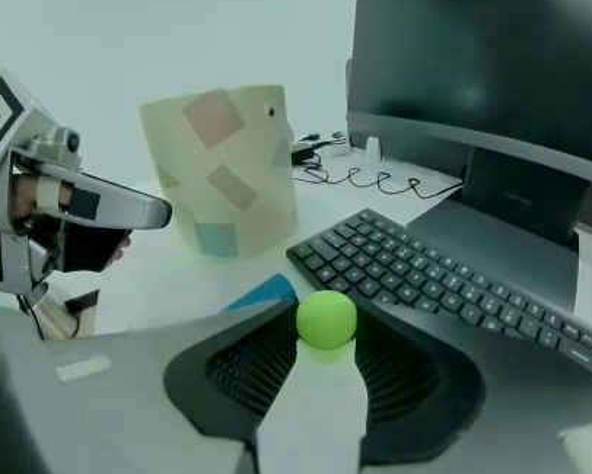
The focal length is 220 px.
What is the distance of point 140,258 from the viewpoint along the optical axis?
0.286 metres

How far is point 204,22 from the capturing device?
0.415 metres

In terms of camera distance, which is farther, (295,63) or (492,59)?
(295,63)

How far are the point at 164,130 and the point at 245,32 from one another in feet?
1.829

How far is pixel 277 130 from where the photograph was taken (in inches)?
8.66

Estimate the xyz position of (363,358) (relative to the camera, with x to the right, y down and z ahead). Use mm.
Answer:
(30, 59, 99)

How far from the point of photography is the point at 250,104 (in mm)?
183

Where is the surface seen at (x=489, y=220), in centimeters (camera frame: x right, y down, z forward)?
(26.3, -1.1, 23.4)

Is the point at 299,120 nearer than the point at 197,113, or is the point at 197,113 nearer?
the point at 197,113

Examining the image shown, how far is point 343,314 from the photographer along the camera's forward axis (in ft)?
0.361

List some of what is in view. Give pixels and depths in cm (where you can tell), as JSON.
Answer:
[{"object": "dark monitor", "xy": [567, 32]}, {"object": "container", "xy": [220, 168], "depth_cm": 20.3}, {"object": "blue block", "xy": [257, 295], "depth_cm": 19.0}, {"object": "small round green block", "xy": [325, 320], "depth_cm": 11.0}]

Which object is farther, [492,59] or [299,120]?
[299,120]

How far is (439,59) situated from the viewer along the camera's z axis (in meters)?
0.160

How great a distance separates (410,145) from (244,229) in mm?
381

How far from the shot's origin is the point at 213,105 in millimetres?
169

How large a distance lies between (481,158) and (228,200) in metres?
0.330

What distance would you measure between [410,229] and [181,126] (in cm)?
27.6

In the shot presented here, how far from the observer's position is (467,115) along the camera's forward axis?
0.163 m
